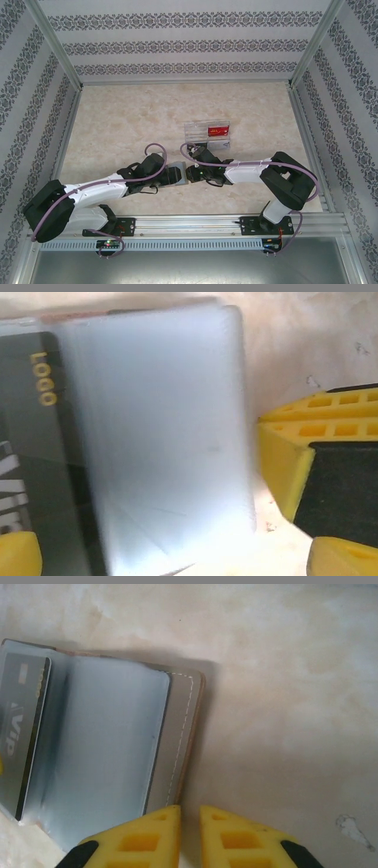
hey which is further back, pixel x=281, y=371 or pixel x=315, y=466
Use a full sentence.
Of pixel x=281, y=371 and pixel x=315, y=466, the more distant from the viewpoint is pixel x=281, y=371.
Is the separation between the pale grey card at x=159, y=441 and the camera under 29 centimetres?
yes
Is it pixel x=48, y=373 or pixel x=287, y=328 that's farther from the camera? Use a full sentence.
Between pixel x=48, y=373 and pixel x=287, y=328, the greater distance from the camera belongs to pixel x=287, y=328.
how far away is pixel x=372, y=482 from the camera in this shot
Use a full sentence.
Seen from the camera, pixel x=372, y=482 lies at a depth of 11.3 centimetres.
Give the depth of pixel x=346, y=498 relative to the camera. Tell me briefly.
The photo places pixel x=346, y=498 at a depth of 12.0 centimetres.
What distance is pixel x=7, y=453 from the camera at? Tell me briefly.
Pixel x=7, y=453 sits 9.6 centimetres from the camera.
